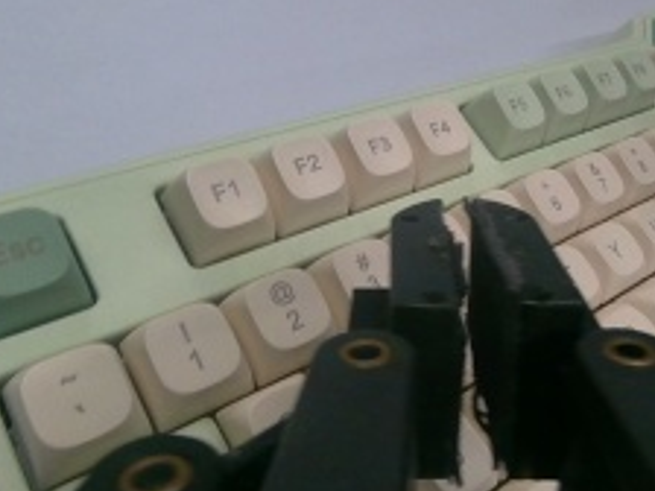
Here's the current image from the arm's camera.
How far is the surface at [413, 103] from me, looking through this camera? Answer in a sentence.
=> In camera coordinates, the surface at [413, 103] has a depth of 161 mm.
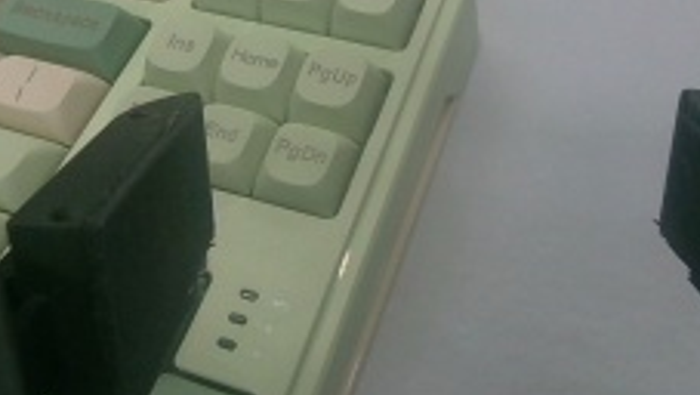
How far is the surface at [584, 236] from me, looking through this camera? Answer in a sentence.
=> In camera coordinates, the surface at [584, 236] has a depth of 163 mm.
